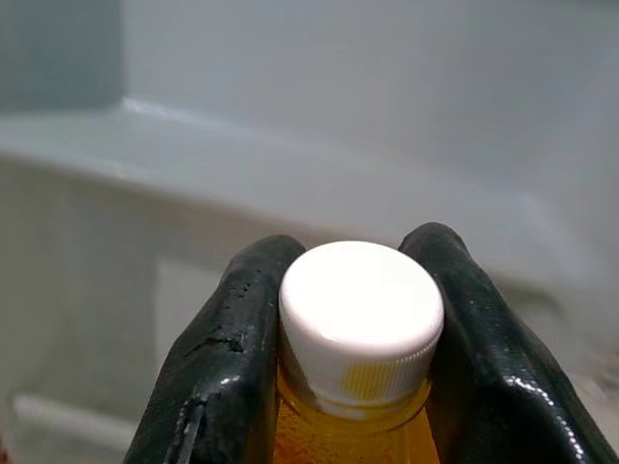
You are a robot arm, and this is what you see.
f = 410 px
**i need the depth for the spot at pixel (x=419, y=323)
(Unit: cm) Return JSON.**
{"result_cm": 6.4}

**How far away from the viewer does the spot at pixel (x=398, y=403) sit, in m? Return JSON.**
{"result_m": 0.067}

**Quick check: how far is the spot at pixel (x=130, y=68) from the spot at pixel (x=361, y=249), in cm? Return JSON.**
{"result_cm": 19.3}

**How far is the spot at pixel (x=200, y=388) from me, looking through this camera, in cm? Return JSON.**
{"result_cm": 5.6}

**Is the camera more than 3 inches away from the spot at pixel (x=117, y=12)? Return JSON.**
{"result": true}

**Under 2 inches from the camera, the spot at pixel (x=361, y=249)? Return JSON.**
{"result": false}

